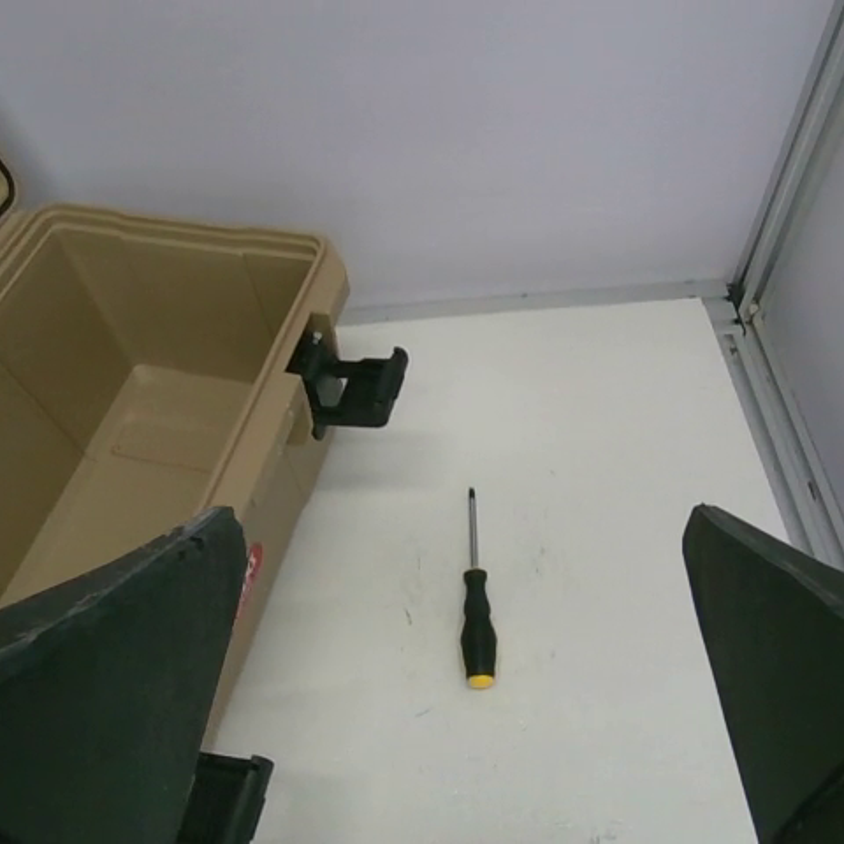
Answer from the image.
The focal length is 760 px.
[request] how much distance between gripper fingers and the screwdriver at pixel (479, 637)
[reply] 38.6 centimeters
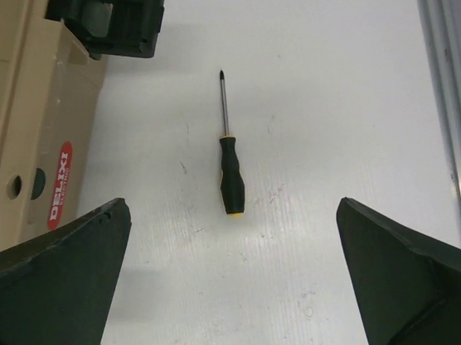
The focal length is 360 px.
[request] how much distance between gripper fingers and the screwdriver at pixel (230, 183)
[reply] 21.7 centimeters
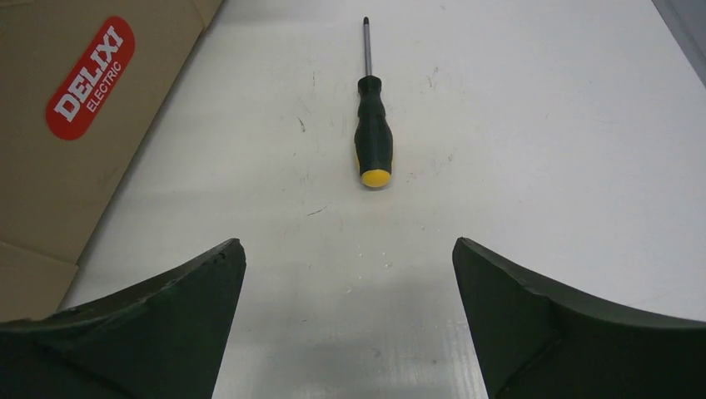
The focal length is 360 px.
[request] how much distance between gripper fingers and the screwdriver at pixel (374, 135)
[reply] 9.8 centimeters
